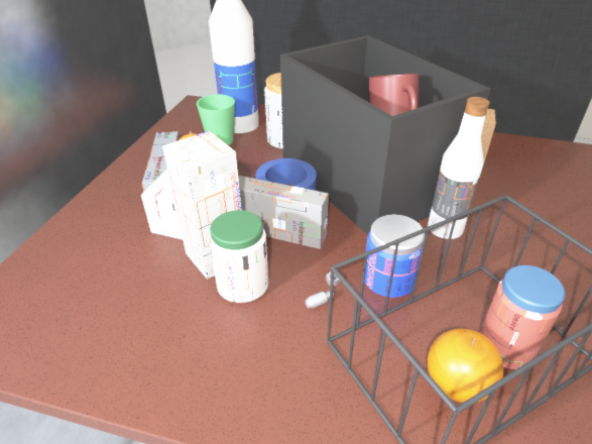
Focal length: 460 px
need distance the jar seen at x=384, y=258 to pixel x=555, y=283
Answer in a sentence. The estimated distance from pixel x=555, y=283 to the jar seen at x=384, y=258 is 20.4 cm.
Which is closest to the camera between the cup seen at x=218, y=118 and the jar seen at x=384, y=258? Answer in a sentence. Looking at the cup seen at x=218, y=118 and the jar seen at x=384, y=258, what sits nearer the lens is the jar.
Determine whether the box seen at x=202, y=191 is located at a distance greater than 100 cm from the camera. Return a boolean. False
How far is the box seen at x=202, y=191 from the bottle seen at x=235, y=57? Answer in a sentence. From the box seen at x=202, y=191 to the bottle seen at x=235, y=57 it is 45.0 cm.
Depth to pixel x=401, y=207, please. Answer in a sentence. The camera sees pixel x=401, y=207 at a depth of 75.1 cm.
